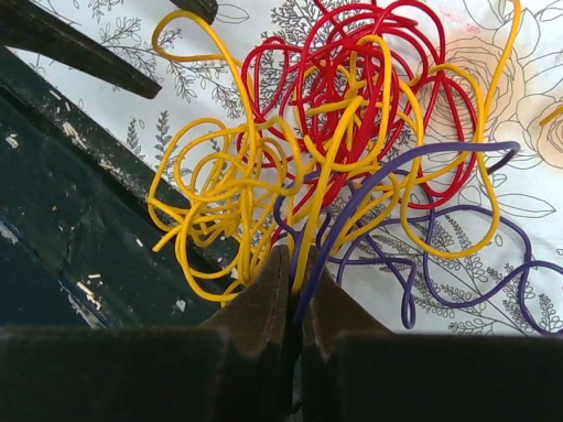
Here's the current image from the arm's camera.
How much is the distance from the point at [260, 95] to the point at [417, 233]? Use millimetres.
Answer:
91 millimetres
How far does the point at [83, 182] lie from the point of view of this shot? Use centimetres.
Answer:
24.7 centimetres
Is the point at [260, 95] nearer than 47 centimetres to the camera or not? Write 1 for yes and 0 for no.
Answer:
1
